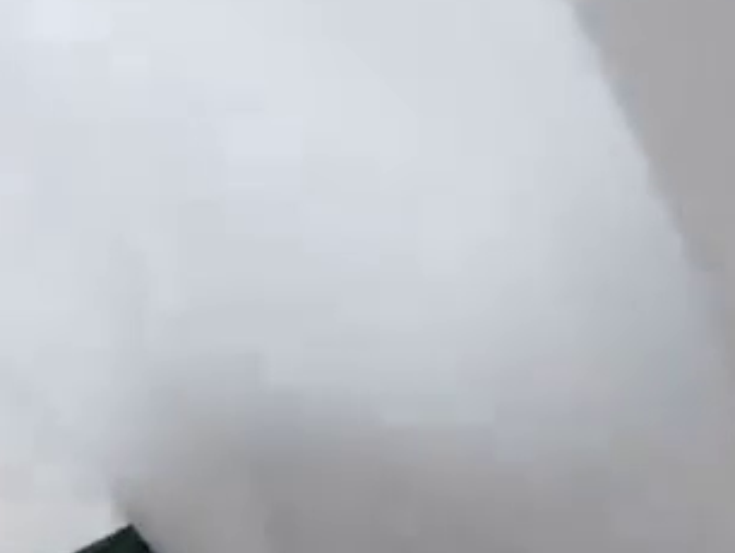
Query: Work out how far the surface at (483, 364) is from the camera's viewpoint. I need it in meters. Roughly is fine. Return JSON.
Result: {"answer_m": 0.13}
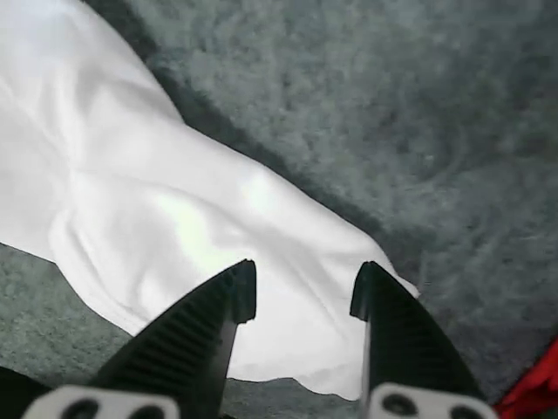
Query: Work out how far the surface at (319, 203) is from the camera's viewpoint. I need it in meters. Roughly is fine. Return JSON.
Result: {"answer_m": 0.17}
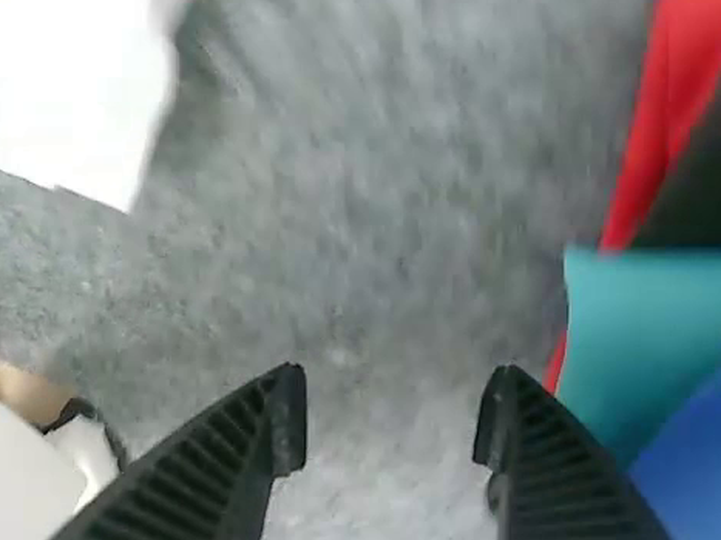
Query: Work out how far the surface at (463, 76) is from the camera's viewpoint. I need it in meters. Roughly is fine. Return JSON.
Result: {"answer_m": 0.17}
